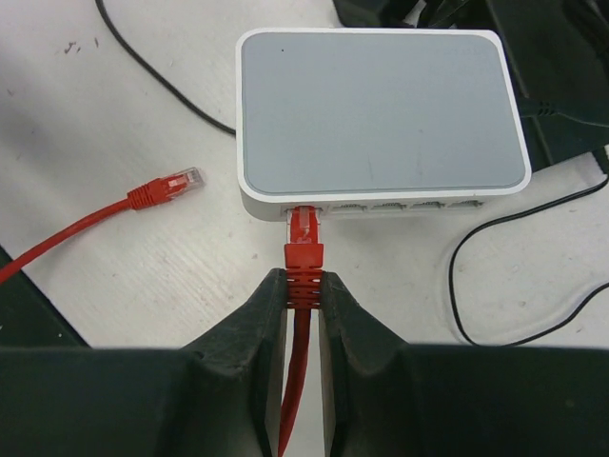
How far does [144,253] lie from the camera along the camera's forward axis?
0.799ft

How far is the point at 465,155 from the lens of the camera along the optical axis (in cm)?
13.7

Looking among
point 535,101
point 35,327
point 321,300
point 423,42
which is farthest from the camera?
point 35,327

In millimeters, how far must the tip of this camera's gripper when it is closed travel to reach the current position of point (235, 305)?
105

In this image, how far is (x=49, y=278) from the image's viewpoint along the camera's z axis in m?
0.242

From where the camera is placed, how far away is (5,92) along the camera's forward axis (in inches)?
9.71

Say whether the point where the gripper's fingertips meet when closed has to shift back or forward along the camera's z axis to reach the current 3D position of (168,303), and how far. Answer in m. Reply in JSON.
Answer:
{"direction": "forward", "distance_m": 0.093}

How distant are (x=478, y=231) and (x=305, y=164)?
0.155m

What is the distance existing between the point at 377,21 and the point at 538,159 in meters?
0.116

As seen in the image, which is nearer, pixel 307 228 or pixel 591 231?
pixel 307 228

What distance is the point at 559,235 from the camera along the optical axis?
0.246m

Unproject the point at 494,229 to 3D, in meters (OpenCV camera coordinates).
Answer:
(0.114, 0.001, 0.246)

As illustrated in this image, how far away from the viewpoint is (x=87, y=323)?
0.793 ft

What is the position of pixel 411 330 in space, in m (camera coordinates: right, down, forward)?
(0.064, 0.061, 0.243)

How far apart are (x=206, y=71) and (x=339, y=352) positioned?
21.7 cm

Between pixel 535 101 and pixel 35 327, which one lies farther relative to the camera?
pixel 35 327

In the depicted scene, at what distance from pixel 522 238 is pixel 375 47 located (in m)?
0.162

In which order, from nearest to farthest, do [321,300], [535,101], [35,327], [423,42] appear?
1. [321,300]
2. [423,42]
3. [535,101]
4. [35,327]

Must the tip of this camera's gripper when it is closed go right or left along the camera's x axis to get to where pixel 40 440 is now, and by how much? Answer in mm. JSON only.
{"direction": "left", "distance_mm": 18}

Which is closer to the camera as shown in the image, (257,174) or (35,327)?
(257,174)

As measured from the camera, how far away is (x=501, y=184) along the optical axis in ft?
0.445

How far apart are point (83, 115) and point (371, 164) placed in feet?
0.643

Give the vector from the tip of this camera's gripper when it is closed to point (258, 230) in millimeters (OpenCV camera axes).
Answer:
(-26, -17, 95)

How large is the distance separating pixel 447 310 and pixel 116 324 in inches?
7.68

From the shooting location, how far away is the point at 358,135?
0.136 m

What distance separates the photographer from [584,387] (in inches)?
1.23

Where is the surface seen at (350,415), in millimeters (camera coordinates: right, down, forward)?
(6, 23, 51)
